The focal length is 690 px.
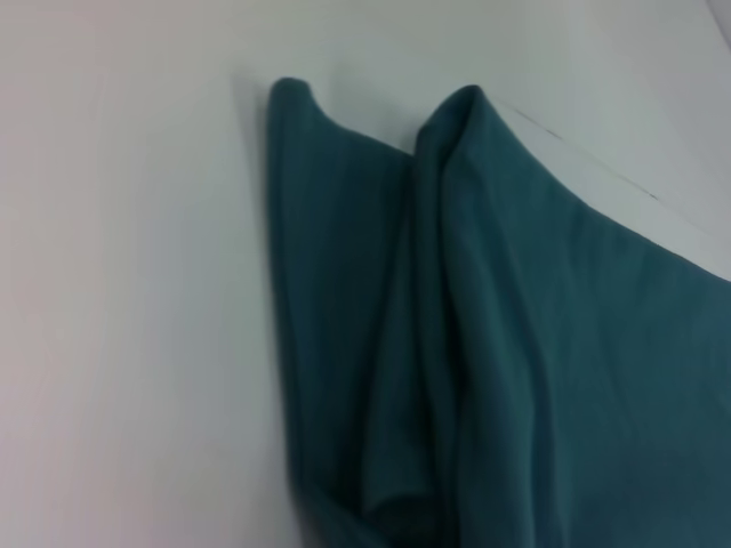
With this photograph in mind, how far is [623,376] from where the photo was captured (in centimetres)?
34.9

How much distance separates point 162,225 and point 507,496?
0.143 metres

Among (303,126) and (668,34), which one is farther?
(668,34)

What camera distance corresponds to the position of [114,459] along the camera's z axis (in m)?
0.171

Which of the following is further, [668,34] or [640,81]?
[668,34]

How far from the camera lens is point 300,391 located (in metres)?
0.215

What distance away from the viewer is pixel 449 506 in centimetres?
21.9

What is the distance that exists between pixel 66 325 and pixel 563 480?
195 mm

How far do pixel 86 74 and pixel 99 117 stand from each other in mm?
16

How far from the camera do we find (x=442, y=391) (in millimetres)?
237

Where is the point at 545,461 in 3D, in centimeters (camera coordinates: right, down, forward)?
(7.2, 7.0, 26.9)

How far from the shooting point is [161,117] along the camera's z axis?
0.764 feet

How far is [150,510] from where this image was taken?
0.171 metres

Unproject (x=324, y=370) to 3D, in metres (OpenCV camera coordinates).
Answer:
(-0.011, 0.030, 0.224)

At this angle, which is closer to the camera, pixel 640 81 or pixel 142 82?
pixel 142 82

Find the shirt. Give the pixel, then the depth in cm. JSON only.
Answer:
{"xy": [457, 344], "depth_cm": 25.7}

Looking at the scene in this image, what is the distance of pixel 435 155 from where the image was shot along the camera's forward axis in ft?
0.968

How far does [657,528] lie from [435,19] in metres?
0.288
